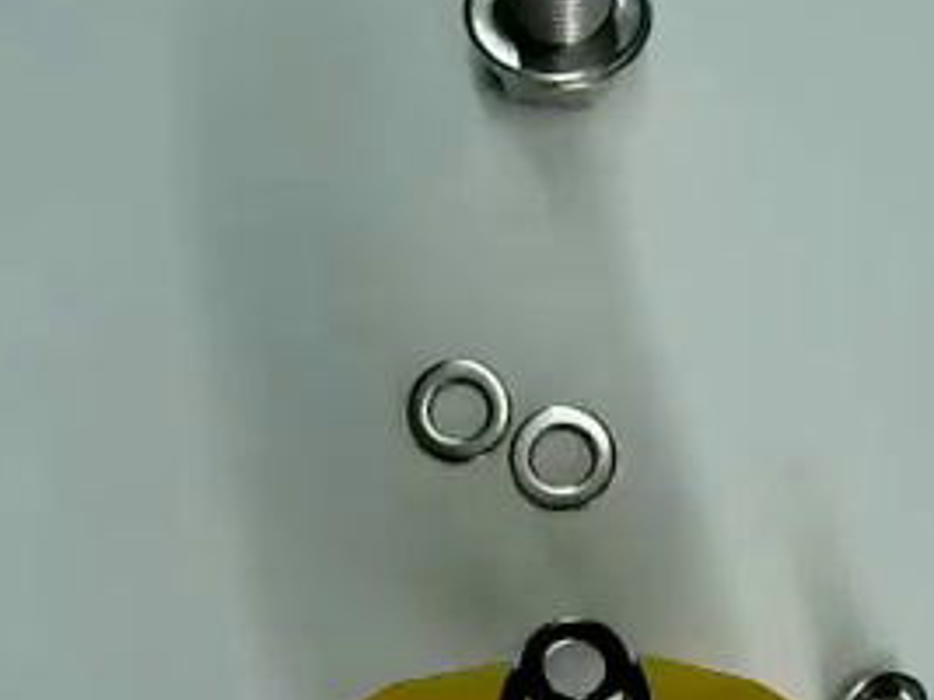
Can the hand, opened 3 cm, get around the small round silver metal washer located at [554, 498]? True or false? True
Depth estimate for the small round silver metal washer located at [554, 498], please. 13.2 cm
